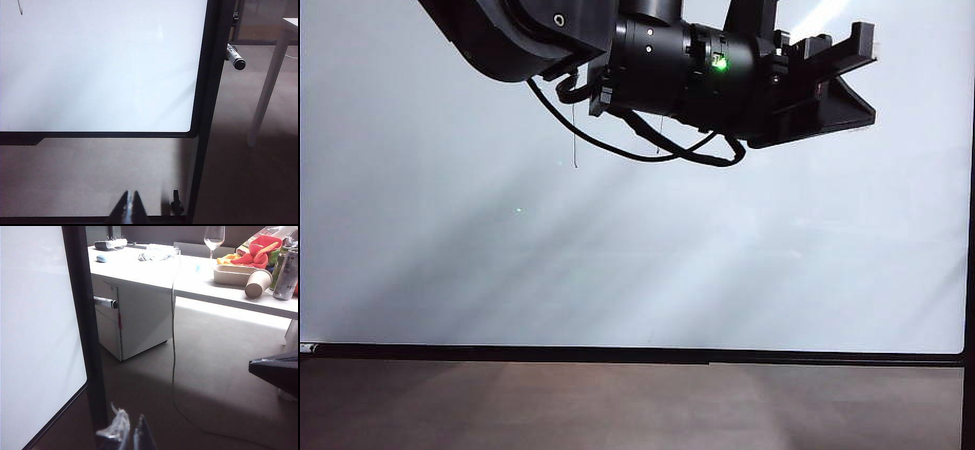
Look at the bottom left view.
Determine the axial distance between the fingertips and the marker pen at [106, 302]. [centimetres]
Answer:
31.7 centimetres
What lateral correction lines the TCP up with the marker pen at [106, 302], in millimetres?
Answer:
left by 82 millimetres
